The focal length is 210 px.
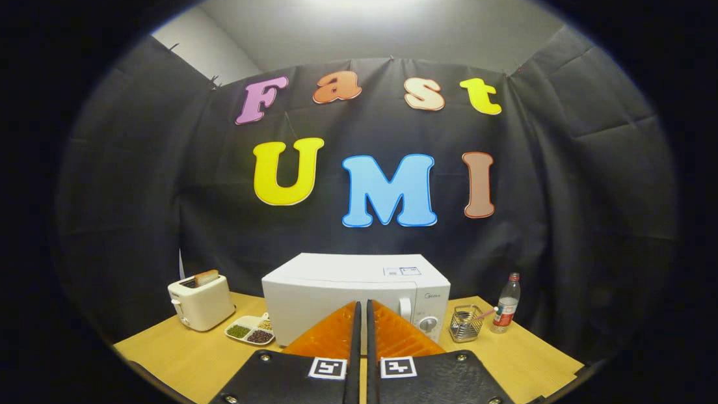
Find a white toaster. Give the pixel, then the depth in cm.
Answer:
(201,300), 40.9 cm

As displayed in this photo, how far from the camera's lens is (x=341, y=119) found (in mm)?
815

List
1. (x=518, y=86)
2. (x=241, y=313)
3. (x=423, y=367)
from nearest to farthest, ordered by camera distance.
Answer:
(x=423, y=367) → (x=241, y=313) → (x=518, y=86)

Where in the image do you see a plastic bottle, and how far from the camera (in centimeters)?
[506,304], 38.6 centimeters

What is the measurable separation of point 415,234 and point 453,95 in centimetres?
73.6

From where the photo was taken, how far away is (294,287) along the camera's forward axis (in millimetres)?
374

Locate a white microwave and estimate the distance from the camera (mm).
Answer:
(336, 291), 367 mm

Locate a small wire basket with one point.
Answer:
[466, 323]

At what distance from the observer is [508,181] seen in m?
0.698

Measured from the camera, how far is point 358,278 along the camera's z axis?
0.405 meters

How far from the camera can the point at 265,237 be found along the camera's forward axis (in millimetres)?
771

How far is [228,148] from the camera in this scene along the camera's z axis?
32.80 inches

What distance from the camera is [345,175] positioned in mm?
783

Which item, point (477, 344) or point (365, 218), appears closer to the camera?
point (477, 344)

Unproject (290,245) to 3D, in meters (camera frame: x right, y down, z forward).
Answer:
(-0.262, 0.185, 0.764)

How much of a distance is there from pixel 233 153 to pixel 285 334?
84.8 cm

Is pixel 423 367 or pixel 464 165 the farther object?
pixel 464 165

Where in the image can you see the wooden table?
(173, 359)

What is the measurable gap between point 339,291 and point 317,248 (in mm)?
408

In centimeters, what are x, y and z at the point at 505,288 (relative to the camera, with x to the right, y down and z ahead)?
(37.8, 24.8, 40.9)

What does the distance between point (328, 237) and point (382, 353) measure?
2.303 feet

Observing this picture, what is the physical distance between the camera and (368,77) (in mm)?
835
